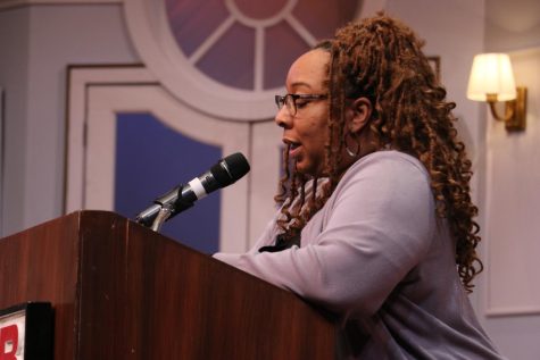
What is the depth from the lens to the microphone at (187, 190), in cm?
827.1
